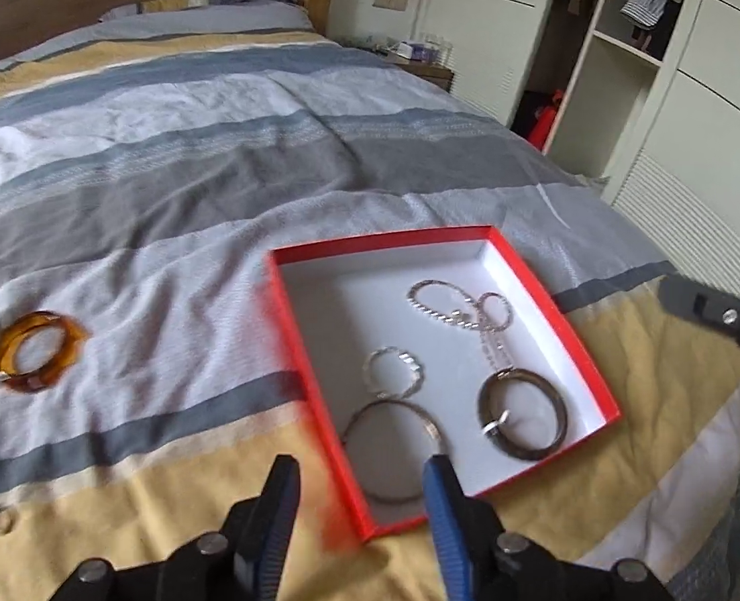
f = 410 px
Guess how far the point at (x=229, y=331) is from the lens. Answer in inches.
11.2 inches.
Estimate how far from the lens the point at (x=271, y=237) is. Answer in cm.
35.9 centimeters.
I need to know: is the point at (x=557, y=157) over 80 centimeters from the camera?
Yes.
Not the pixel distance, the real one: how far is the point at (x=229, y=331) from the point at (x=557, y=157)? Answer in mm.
1580 millimeters.
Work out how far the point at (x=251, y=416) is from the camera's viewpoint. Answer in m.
0.240 meters.
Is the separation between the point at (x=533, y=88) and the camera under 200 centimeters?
Yes.
